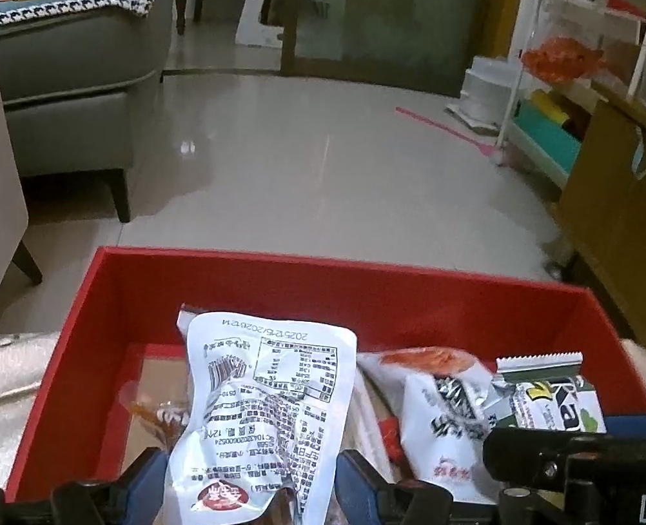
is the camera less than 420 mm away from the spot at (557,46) Nope
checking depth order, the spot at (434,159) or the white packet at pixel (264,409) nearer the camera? white packet at pixel (264,409)
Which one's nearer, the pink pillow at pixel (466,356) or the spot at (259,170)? Not in frame
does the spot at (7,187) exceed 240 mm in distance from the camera Yep
